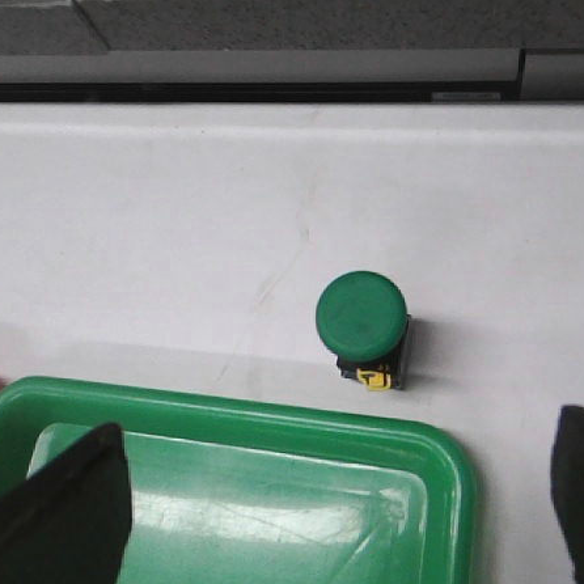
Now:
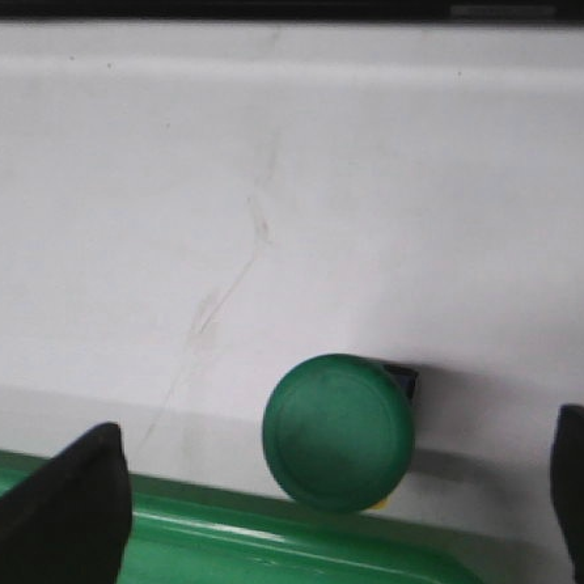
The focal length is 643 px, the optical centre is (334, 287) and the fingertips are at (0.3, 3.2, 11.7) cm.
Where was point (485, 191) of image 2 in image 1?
[456, 207]
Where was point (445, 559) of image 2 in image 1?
[432, 426]
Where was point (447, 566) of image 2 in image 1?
[433, 429]
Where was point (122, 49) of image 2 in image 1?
[211, 121]
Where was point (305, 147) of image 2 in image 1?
[335, 181]
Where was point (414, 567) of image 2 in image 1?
[409, 430]
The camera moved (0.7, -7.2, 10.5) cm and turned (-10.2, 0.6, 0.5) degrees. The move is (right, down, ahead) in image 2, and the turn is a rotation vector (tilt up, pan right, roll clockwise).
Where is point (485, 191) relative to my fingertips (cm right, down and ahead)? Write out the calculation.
Same point in image 1: (456, 207)
Lens distortion: small
Corrected for the turn = (456, 207) rotated by (10.2, -0.6, -0.5) degrees = (452, 86)
Disparity in y = 86 - 191 = -105 px
Pixels from centre = 86 - 287 = -201 px
Depth = (focal length · move down - pixels from centre · move ahead) / disparity = (643 · (-7.2) - (-201) · 10.5) / (-105) = (-4629.6 - (-2110.5)) / (-105) = -2519.1 / (-105) = 24.0 cm
Right of the camera = (x - centre x) · depth / focal length = (485 - 334) · 24.0 / 643 = 5.6 cm
Down from the camera = (y - centre y) · depth / focal length = (191 - 287) · 24.0 / 643 = -3.6 cm
From the fingertips = (right, down, depth) - fingertips = (5.6, -3.6, 24.0) - (0.3, 3.2, 11.7) = (5.3, -6.8, 12.3) cm
Is that point where the fingertips would close? no
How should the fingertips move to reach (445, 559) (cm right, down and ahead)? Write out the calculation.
Same point in image 1: (432, 426)
Lens distortion: small
Corrected for the turn = (432, 426) rotated by (10.2, -0.6, -0.5) degrees = (424, 309)
Disparity in y = 309 - 559 = -250 px
Pixels from centre = 309 - 287 = 22 px
Depth = (focal length · move down - pixels from centre · move ahead) / disparity = (643 · (-7.2) - 22 · 10.5) / (-250) = (-4629.6 - 231) / (-250) = -4860.6 / (-250) = 19.4 cm
Right of the camera = (x - centre x) · depth / focal length = (445 - 334) · 19.4 / 643 = 3.3 cm
Down from the camera = (y - centre y) · depth / focal length = (559 - 287) · 19.4 / 643 = 8.2 cm
From the fingertips = (right, down, depth) - fingertips = (3.3, 8.2, 19.4) - (0.3, 3.2, 11.7) = (3.0, 5.0, 7.7) cm
Is that point where the fingertips would close? no
